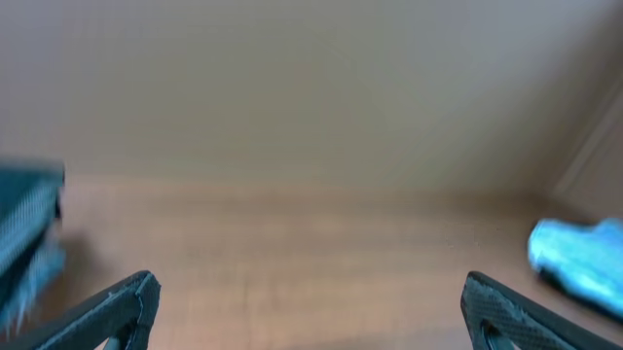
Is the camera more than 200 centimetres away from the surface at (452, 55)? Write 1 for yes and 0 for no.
0

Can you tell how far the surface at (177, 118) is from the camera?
55.3 centimetres

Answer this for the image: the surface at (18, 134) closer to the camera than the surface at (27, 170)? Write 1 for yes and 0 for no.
0

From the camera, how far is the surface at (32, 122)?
49.4 centimetres

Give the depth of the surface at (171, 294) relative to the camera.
36.0 centimetres

